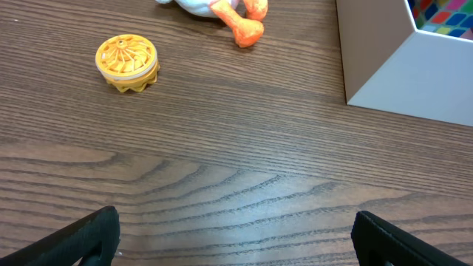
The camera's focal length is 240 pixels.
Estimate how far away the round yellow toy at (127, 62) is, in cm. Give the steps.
Physical span ~ 5.0 cm
Endpoints: (96, 64), (157, 62)
Span in pixels = sqrt((157 - 96)**2 + (64 - 62)**2) = 61 px
Depth = focal length * physical span / span in pixels = 240 * 5.0 / 61 = 19.7 cm
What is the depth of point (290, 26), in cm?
28.5
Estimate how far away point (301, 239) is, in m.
0.180
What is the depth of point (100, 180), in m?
0.182
